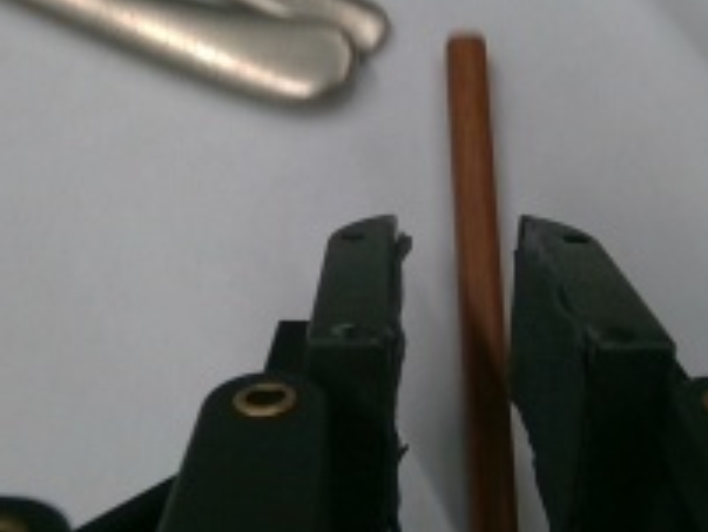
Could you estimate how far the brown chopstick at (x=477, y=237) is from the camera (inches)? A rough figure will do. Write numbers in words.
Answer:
Five inches
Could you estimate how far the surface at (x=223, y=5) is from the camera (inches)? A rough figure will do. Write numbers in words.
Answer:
Six inches
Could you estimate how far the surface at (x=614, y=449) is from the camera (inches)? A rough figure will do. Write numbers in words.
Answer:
Three inches
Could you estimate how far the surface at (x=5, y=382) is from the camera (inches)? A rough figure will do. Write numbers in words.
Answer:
Five inches
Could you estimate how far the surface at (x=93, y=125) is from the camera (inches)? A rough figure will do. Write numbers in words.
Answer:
Six inches
